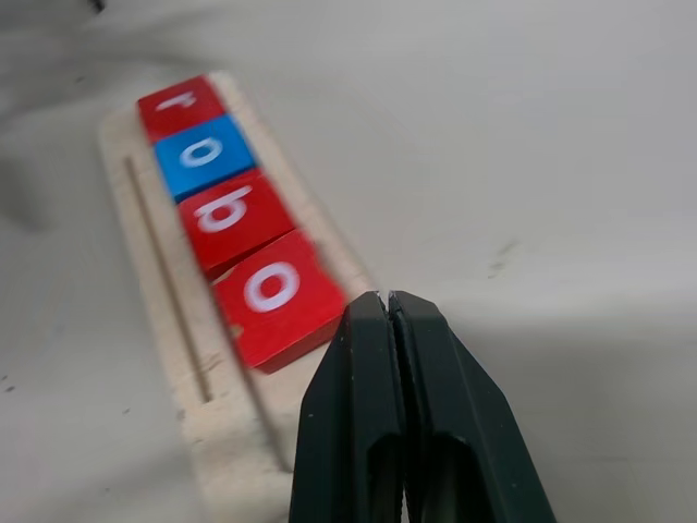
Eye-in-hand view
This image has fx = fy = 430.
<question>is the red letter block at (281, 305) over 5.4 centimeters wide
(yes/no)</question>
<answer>no</answer>
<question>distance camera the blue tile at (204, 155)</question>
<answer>~15.2 centimeters</answer>
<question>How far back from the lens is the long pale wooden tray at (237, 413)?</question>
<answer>~10.8 centimeters</answer>
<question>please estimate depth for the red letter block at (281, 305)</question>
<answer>~11.6 centimeters</answer>
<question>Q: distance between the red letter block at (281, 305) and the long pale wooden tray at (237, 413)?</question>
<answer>~2.9 centimeters</answer>
